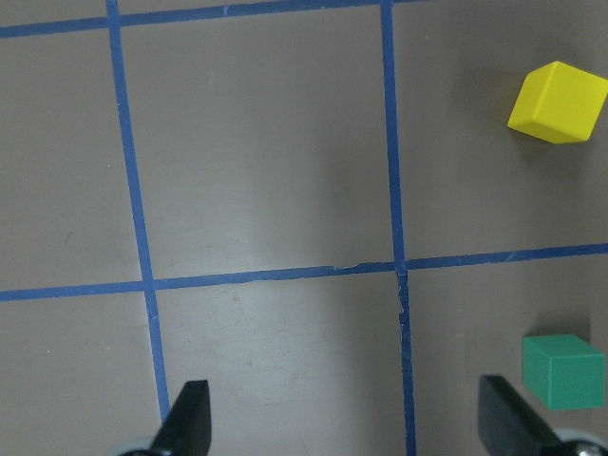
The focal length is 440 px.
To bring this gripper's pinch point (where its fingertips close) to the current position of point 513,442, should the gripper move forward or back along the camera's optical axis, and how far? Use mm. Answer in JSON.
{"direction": "back", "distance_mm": 40}

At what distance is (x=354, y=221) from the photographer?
403mm

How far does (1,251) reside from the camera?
40.8 cm

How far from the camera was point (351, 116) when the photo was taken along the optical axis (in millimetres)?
391

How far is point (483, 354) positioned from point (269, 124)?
0.966 feet

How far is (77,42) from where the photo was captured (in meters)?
0.383

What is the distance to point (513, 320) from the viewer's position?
1.363ft

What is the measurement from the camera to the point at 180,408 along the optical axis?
12.6cm

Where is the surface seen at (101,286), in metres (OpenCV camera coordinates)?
(-0.192, 0.053, 0.412)

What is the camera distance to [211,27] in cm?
38.1

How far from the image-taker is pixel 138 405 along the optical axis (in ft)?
1.405

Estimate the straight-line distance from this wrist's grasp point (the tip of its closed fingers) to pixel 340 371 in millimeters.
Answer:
275

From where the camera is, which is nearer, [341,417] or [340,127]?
[340,127]

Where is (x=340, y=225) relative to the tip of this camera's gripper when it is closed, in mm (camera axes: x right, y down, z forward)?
(19, -61, 244)

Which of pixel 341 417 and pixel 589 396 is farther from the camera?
pixel 341 417

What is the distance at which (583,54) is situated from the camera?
0.383 m

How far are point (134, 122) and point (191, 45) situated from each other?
8.4 centimetres

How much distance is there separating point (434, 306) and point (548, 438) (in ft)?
1.019

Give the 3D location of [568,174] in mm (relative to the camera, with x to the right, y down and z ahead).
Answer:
(237, -50, 397)

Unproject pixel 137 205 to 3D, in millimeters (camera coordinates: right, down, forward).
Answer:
(-154, -22, 402)

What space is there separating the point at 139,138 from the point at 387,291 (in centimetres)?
26.5

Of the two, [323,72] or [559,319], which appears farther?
[559,319]

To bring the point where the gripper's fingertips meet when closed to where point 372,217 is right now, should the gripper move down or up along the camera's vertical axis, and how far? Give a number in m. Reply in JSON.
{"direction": "up", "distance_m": 0.069}

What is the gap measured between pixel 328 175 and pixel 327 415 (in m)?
0.233

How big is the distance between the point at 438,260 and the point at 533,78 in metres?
0.174
